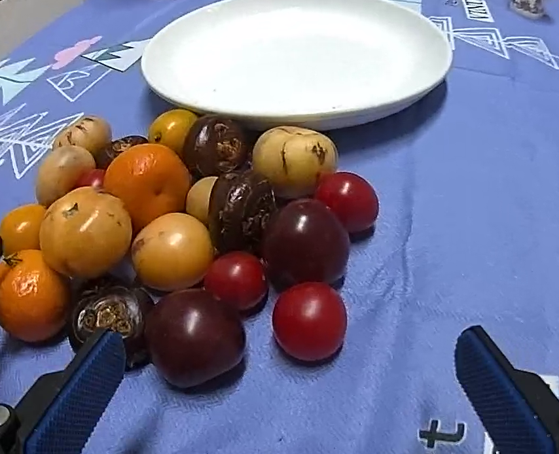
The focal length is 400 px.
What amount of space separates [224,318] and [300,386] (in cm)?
4.2

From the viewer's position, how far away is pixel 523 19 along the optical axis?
0.422m

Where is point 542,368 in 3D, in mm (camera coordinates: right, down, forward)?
(118, 64, 144)

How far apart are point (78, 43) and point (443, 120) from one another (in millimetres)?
465

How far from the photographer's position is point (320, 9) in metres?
0.382

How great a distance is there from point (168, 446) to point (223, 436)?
0.074 feet

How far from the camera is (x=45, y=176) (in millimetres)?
208

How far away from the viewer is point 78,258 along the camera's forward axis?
0.158 meters

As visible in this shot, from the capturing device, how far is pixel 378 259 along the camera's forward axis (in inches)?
7.63

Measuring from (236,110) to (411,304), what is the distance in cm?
14.6

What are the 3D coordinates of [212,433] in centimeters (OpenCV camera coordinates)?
(-2.7, 8.1, 14.2)

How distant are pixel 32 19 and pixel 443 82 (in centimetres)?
154.4

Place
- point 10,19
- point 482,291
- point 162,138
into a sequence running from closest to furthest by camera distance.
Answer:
point 482,291, point 162,138, point 10,19

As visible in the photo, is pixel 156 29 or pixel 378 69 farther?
pixel 156 29

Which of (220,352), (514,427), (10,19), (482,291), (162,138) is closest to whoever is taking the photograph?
(514,427)

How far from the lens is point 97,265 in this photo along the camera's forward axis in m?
0.163

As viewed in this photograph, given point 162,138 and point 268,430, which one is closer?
point 268,430

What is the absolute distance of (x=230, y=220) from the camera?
0.585 feet

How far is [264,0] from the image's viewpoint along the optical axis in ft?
1.262

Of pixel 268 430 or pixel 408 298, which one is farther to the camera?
pixel 408 298

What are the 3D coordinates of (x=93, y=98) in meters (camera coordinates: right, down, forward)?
(-0.176, -0.120, 0.336)

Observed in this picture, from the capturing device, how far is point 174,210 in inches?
8.02

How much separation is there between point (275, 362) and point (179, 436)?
5.1 cm
